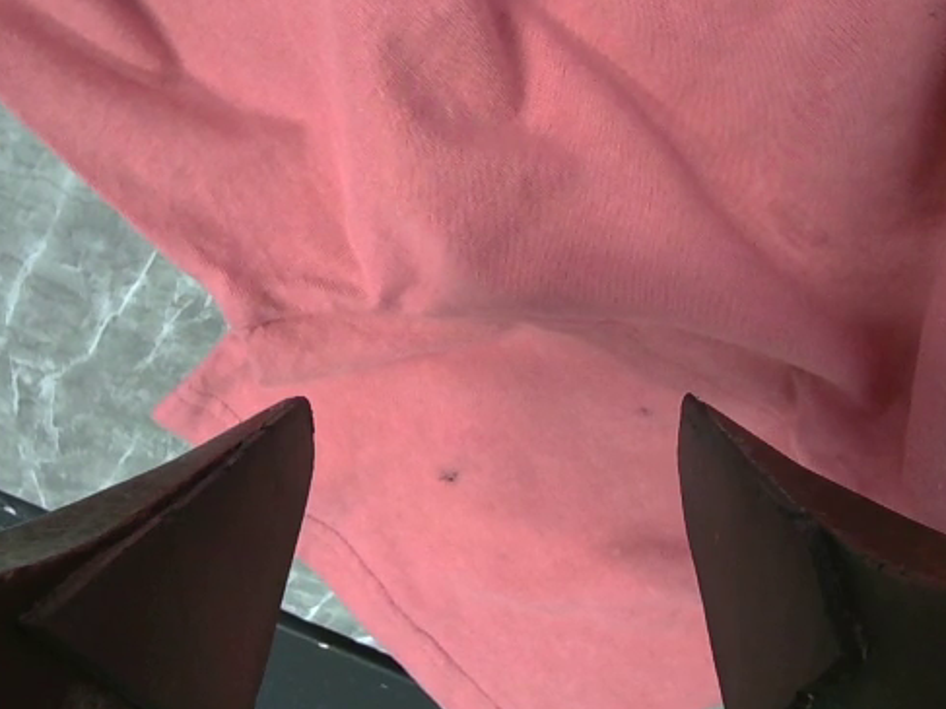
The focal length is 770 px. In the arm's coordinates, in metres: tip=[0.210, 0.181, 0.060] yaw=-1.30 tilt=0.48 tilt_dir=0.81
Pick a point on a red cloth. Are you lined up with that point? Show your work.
Red cloth: pixel (523, 152)
Spot straight below the gripper: (550, 310)
Error right in the image ~ -0.004 m
Error up in the image ~ 0.043 m
Image right, in the arm's axes = (cos(yaw), sin(yaw)) = (cos(-1.30), sin(-1.30)) = (0.267, -0.964)
Image up, in the arm's axes = (-sin(yaw), cos(yaw)) = (0.964, 0.267)
Move = error right * image right + error up * image up = -0.004 * (0.267, -0.964) + 0.043 * (0.964, 0.267) = (0.040, 0.015) m
Goal = tip + move = (0.210, 0.181) + (0.040, 0.015) = (0.250, 0.196) m
Length of the move = sqrt(0.040**2 + 0.015**2) = 0.043 m
Lined up (within 0.02 m)? 0.043 >= 0.02, so no
